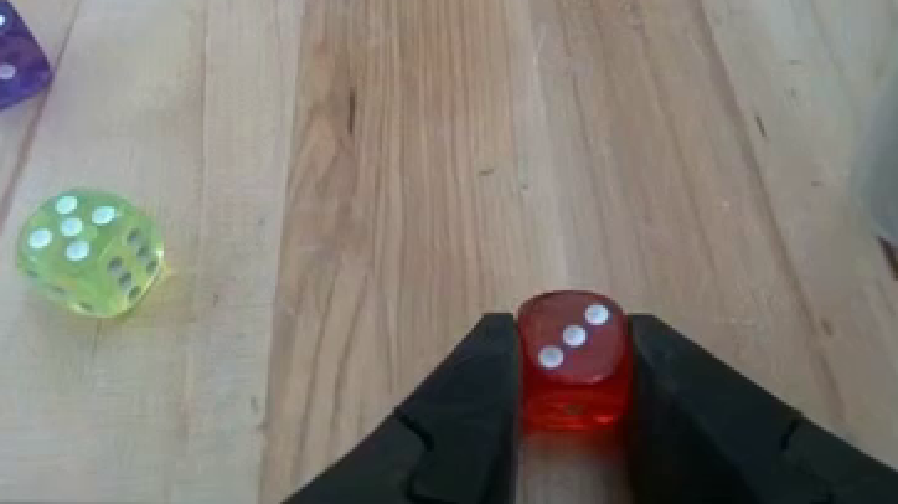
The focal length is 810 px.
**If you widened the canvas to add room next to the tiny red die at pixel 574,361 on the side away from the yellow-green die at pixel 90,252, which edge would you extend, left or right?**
Right

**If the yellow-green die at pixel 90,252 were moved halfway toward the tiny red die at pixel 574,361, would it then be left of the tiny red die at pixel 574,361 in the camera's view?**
Yes

